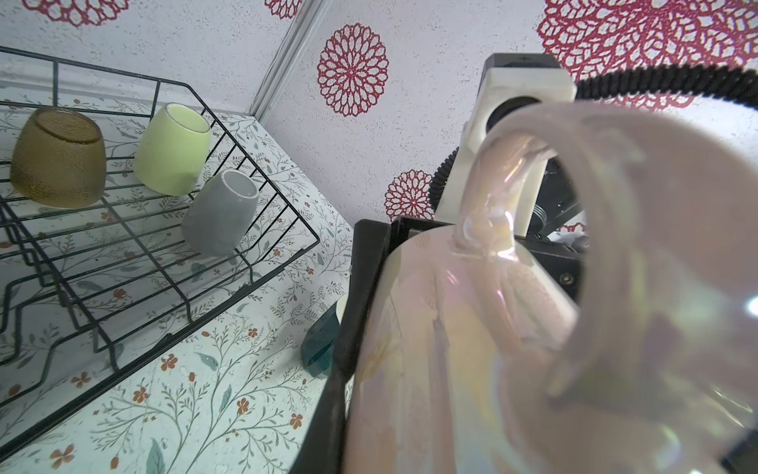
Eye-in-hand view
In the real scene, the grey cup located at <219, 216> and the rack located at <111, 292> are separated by 14 centimeters, point to point.
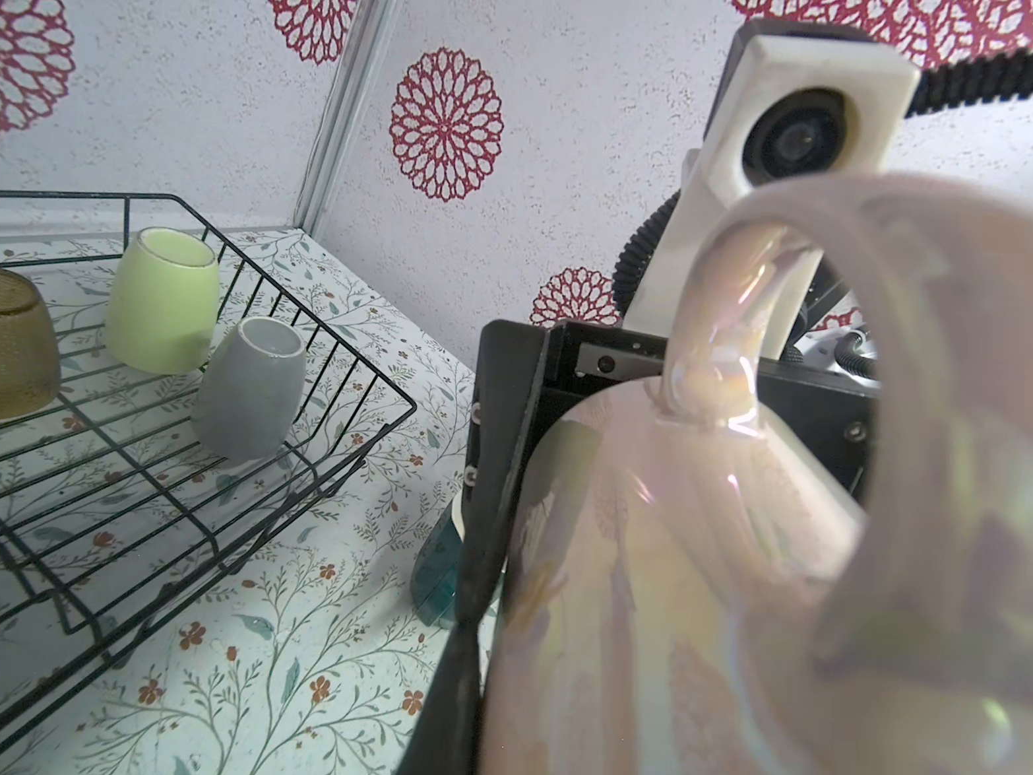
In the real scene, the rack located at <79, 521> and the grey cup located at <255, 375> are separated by 15 centimeters, point to point.
